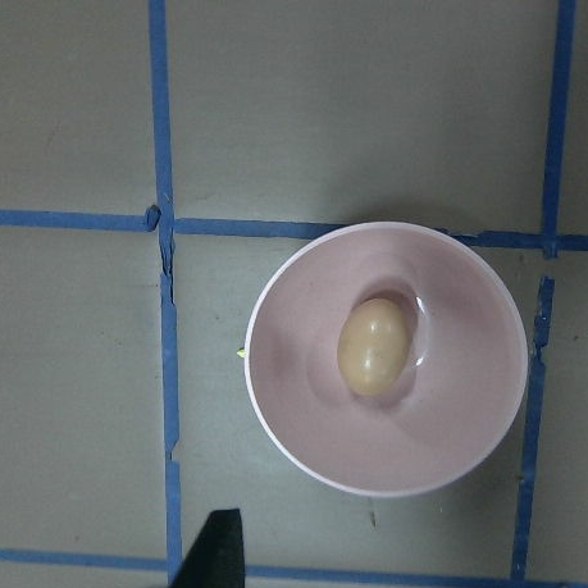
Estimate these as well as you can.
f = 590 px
Which direction, left or right, aligns the end effector with the egg?
=> left
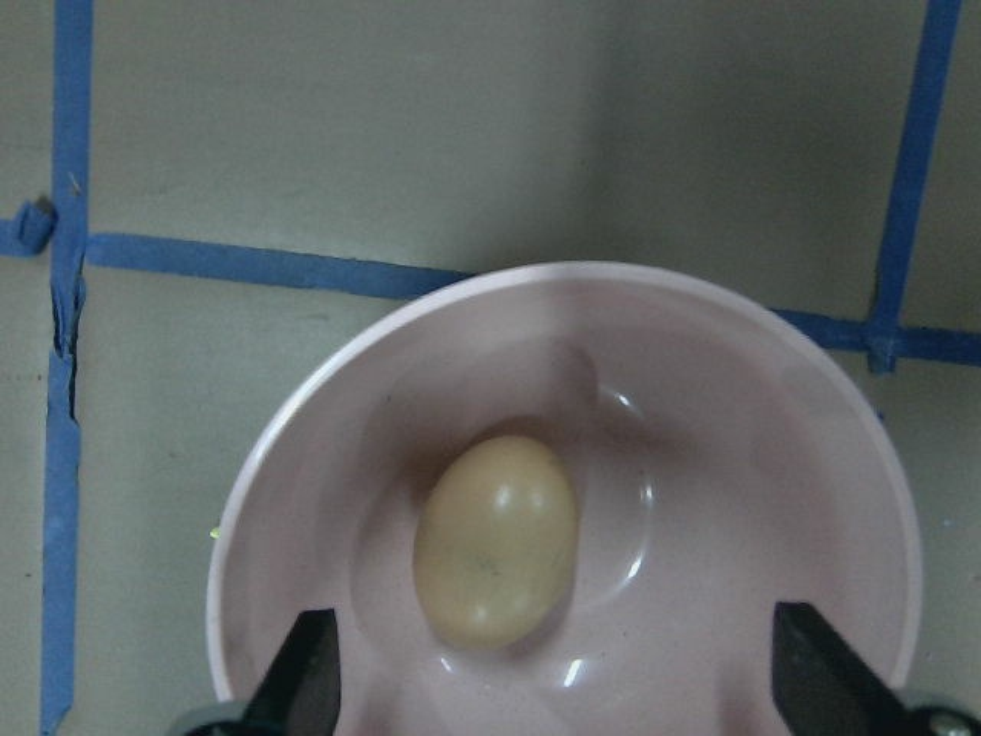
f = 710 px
Which direction, left or right, aligns the end effector with the egg?
=> left
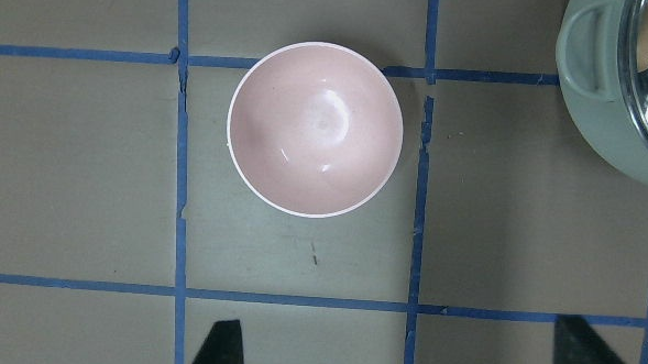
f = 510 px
Which direction, left or right, aligns the end effector with the pot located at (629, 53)?
=> right
